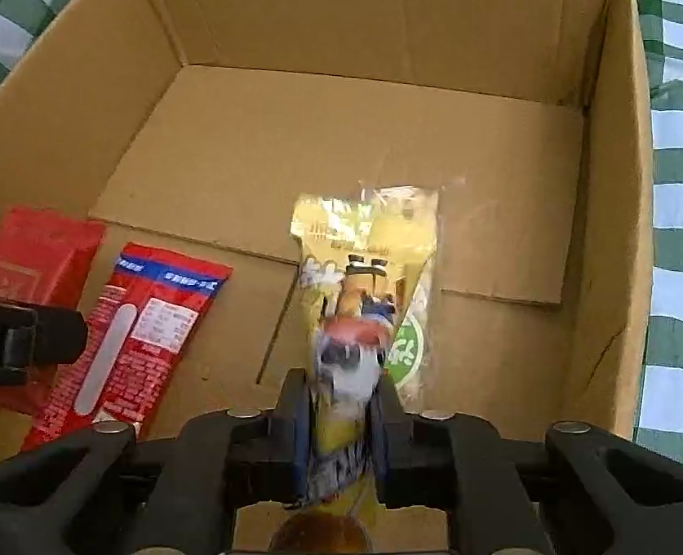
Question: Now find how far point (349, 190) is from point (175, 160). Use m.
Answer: 0.111 m.

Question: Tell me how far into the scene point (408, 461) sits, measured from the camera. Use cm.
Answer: 9.4 cm.

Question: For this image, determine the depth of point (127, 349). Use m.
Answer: 0.281 m.

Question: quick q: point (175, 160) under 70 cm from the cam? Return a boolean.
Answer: True

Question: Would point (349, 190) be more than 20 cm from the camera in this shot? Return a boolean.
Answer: True

